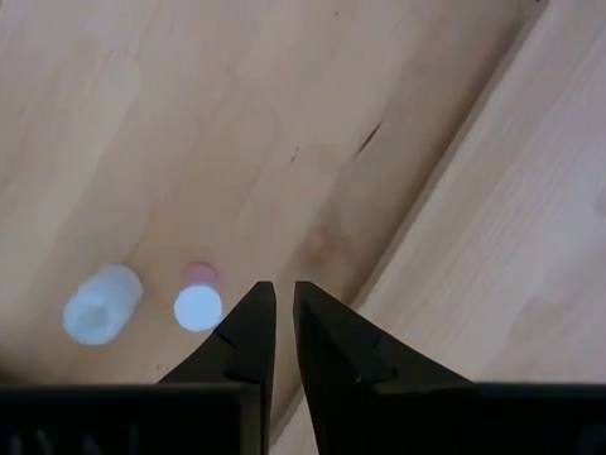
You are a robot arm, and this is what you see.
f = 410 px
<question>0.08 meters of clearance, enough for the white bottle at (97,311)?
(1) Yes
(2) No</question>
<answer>1</answer>
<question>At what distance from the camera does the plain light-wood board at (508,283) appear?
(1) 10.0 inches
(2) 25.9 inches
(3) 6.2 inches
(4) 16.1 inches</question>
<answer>1</answer>
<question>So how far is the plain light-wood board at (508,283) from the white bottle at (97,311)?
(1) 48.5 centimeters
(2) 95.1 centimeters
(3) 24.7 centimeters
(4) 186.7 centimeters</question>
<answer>3</answer>
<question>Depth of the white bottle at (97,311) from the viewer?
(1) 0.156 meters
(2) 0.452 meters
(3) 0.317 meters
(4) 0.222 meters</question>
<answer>4</answer>
